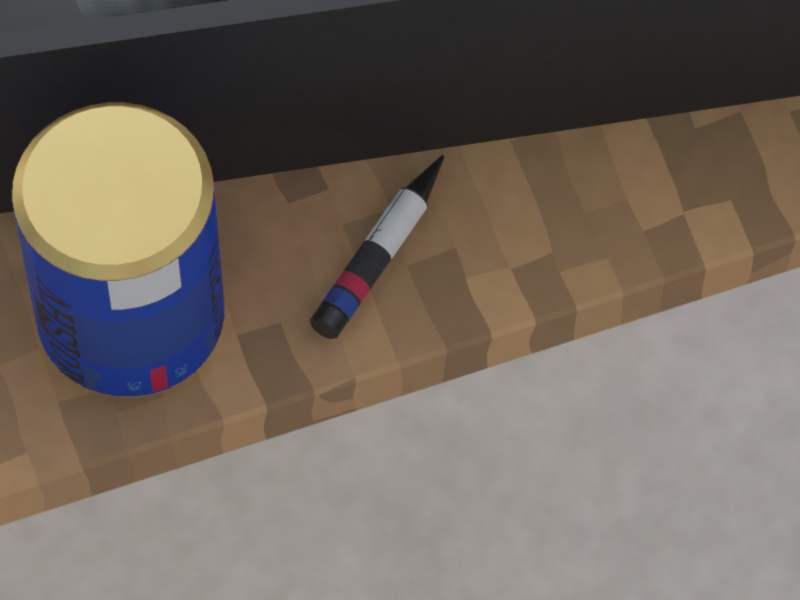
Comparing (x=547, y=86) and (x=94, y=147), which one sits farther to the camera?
(x=547, y=86)

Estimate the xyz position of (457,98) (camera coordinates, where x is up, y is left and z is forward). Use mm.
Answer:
(79, -23, 1417)

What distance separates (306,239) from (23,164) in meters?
0.15

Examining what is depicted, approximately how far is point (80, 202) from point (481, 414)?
3.724 ft

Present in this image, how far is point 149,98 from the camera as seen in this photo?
1377 mm

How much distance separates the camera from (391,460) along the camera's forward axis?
2.42 m

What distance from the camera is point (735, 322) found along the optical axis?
246.3 cm

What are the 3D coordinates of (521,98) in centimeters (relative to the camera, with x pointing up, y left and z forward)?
(8.0, -4.8, 142.6)

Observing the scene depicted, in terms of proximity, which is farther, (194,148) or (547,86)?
(547,86)

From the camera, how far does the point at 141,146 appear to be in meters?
1.33

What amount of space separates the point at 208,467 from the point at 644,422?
11.64 inches

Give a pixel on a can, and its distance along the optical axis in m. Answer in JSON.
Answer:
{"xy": [121, 248], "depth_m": 1.307}

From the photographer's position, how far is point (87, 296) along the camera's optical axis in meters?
1.32

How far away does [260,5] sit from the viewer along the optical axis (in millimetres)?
1342

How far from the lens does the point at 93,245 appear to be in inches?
51.49

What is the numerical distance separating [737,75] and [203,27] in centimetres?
23.2

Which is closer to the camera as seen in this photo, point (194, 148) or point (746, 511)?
point (194, 148)

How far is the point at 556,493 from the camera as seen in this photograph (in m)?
2.41
